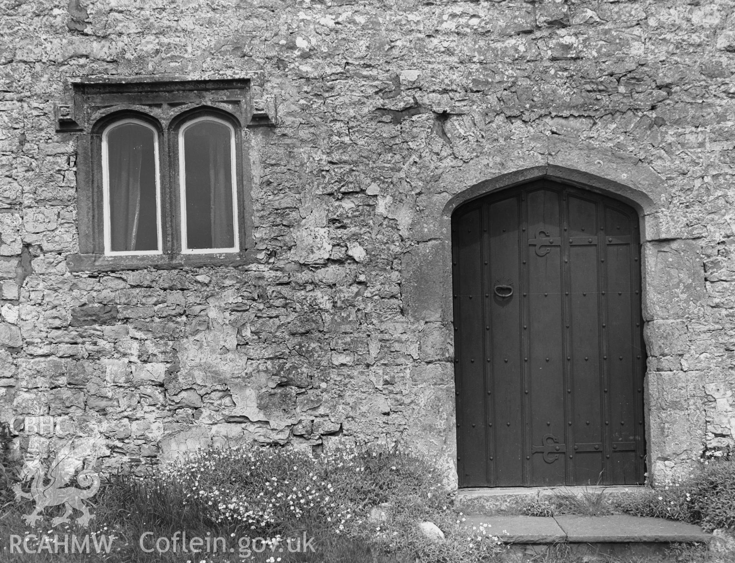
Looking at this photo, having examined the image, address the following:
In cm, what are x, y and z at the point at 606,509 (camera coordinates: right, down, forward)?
(168, 160, 425)

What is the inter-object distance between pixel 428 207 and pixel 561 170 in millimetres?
1011

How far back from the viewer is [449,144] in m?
4.43

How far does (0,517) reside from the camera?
3.97 m

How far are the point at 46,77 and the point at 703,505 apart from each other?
18.2 feet

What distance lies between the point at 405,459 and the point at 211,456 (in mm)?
1373

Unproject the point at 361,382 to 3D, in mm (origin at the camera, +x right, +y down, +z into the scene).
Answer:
(-45, 739, 4406)

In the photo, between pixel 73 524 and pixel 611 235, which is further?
pixel 611 235

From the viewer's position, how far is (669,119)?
435 cm

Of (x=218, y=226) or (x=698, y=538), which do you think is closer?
(x=698, y=538)

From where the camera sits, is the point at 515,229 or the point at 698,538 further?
the point at 515,229

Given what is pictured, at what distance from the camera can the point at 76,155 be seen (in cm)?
453

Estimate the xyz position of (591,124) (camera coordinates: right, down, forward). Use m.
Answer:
(1.63, -1.14, 4.39)

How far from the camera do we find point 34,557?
352cm

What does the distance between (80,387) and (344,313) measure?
2.02 metres

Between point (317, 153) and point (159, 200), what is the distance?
1289mm

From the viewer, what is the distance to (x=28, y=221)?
177 inches

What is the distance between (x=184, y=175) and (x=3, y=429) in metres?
2.30

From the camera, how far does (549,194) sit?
15.1ft

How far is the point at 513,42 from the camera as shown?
14.5 ft

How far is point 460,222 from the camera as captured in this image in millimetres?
4652
